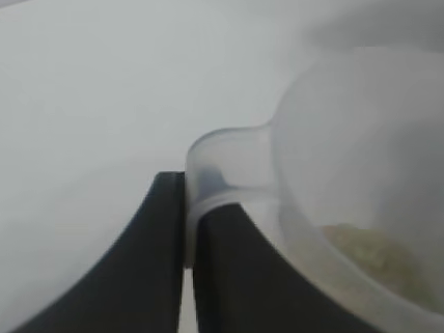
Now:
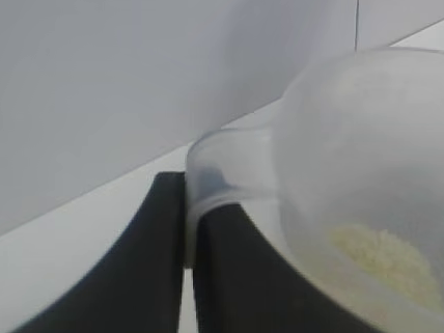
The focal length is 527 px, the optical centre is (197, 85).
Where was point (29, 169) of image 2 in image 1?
out of view
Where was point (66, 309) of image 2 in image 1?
on the gripper
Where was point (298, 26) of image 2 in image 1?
out of view
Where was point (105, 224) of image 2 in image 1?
[82, 18]
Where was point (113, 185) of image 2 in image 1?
out of view
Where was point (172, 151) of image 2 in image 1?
out of view
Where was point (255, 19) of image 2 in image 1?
out of view
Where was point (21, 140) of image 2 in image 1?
out of view
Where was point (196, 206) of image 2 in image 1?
on the gripper
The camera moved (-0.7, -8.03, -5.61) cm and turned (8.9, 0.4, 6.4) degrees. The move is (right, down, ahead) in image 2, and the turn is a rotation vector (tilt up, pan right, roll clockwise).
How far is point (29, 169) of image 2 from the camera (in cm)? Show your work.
In image 1: out of view, so can't triangulate
Depth by eye: about 36.8 cm
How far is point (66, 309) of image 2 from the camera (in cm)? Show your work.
In image 1: it moves with the camera, so can't triangulate
Depth by eye: about 6.7 cm
